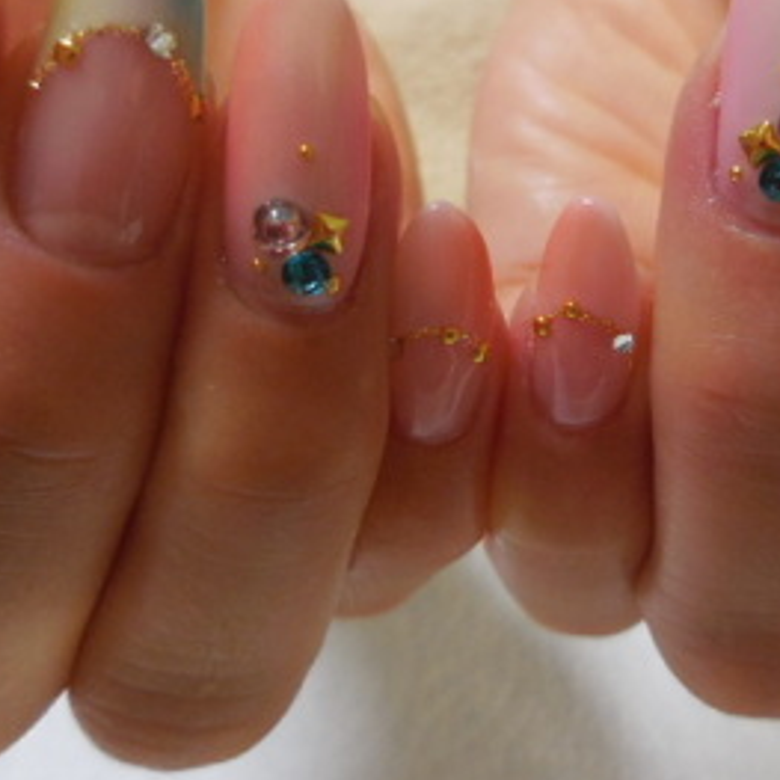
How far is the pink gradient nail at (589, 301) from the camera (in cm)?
9.1
